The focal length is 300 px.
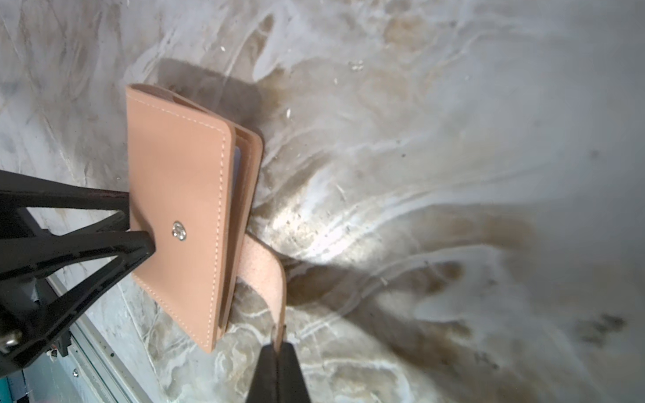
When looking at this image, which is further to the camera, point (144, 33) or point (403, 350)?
point (144, 33)

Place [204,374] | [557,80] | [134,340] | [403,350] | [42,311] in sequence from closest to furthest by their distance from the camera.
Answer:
1. [557,80]
2. [403,350]
3. [42,311]
4. [204,374]
5. [134,340]

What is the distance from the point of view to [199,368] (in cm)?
17.3

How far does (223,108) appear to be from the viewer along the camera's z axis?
119 millimetres

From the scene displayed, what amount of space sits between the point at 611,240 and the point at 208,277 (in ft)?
0.41

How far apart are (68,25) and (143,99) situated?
0.423ft

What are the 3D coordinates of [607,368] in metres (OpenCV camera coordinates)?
(0.063, 0.035, 0.078)

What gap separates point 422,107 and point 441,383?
0.08m

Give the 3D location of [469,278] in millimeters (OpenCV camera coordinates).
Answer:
(39, 19, 88)

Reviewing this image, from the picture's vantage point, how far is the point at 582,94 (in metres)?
0.07

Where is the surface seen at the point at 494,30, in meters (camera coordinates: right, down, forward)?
(0.038, -0.037, 0.073)

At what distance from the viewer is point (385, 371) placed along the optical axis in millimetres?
107

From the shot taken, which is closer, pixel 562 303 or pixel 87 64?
pixel 562 303

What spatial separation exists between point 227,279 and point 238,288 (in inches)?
0.47

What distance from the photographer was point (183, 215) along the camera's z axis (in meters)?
0.12

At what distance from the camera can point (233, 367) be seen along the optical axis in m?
0.15

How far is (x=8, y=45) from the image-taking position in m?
0.25

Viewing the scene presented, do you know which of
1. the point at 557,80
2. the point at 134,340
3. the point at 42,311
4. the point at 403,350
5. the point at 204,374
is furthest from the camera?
the point at 134,340

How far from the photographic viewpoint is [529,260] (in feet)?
0.26

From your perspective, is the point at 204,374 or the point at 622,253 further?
the point at 204,374

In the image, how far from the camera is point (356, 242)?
0.10m

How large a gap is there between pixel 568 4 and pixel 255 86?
8.6 cm

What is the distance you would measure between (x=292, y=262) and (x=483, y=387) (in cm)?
6.7
